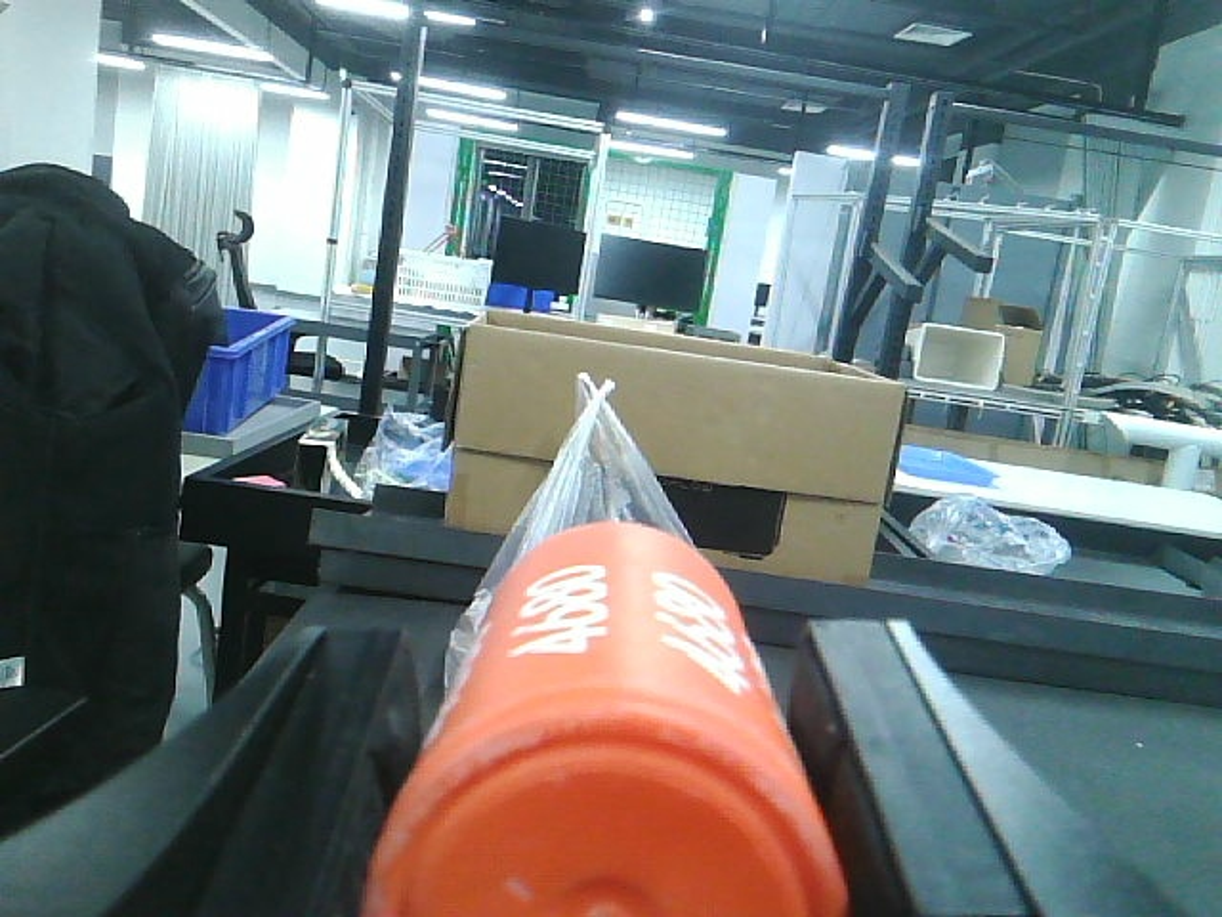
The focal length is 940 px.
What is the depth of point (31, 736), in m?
0.814
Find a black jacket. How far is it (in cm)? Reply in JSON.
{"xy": [111, 319], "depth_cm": 97.8}
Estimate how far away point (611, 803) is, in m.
0.078
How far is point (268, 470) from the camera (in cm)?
140.8
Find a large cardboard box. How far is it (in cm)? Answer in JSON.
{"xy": [749, 434], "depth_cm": 95.3}
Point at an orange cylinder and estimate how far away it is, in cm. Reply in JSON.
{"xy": [608, 772], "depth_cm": 7.9}
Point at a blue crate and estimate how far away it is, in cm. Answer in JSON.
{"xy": [243, 373], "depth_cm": 151.5}
